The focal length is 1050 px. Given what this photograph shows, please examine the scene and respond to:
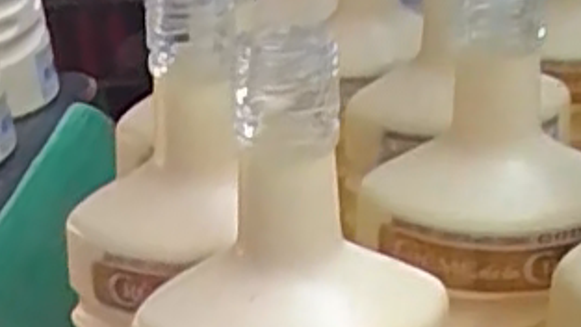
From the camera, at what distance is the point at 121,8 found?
5.131 feet

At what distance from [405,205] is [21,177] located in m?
0.409

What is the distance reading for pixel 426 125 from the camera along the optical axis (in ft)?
1.461

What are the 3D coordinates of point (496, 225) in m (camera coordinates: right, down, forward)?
(0.071, 0.022, 0.371)

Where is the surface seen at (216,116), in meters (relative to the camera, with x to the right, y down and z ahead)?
(-0.024, -0.015, 0.340)

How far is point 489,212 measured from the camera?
0.370 m

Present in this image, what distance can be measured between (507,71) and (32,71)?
0.485m

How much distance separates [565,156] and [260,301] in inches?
5.52

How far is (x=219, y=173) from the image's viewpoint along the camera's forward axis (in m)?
0.349

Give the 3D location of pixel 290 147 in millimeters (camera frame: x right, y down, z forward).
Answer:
(0, -4, 301)

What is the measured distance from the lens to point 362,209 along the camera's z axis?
39.2 cm

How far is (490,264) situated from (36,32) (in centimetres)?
48.8

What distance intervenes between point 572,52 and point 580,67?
15 mm

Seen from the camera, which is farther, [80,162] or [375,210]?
[80,162]

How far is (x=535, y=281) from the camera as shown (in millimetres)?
382

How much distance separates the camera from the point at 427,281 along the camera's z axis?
333mm

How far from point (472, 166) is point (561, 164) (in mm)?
31

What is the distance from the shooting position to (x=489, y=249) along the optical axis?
1.234 feet

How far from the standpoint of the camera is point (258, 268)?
307mm

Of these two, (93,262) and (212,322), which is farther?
(93,262)

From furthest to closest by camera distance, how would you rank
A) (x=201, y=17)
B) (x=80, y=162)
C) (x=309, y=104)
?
(x=80, y=162), (x=201, y=17), (x=309, y=104)

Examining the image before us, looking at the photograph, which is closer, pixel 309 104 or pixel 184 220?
pixel 309 104

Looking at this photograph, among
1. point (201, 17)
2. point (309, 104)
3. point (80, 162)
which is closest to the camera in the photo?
point (309, 104)
